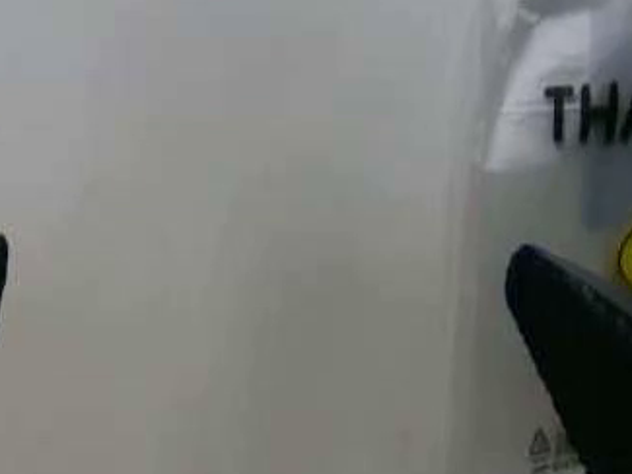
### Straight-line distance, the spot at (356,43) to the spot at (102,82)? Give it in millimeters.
about 198 millimeters

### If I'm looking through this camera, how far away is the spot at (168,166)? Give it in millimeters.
about 497 millimeters

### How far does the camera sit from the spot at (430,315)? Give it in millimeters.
about 532 millimeters

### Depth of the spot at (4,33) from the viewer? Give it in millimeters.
about 468 millimeters

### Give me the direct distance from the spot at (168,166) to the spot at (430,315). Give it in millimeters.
about 229 millimeters

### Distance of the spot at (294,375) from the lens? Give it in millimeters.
about 533 millimeters

